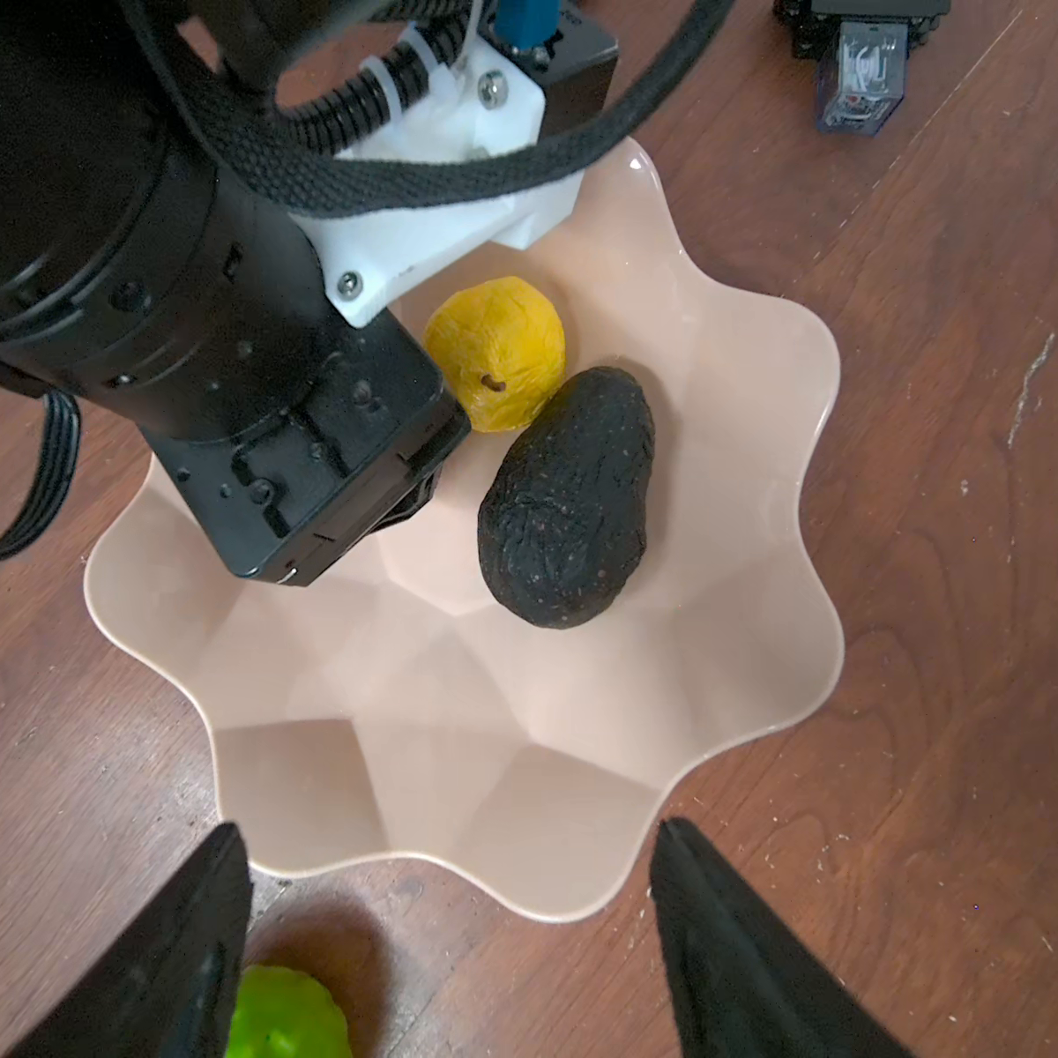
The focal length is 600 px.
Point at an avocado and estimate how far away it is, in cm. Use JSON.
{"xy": [564, 512], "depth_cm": 19.7}
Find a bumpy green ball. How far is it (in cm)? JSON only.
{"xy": [287, 1019], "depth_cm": 19.9}
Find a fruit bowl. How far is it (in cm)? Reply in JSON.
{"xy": [428, 729], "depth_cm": 21.9}
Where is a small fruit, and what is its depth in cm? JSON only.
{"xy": [494, 332], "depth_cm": 21.8}
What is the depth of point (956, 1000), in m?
0.217
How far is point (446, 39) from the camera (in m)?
0.120
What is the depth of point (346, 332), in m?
0.142
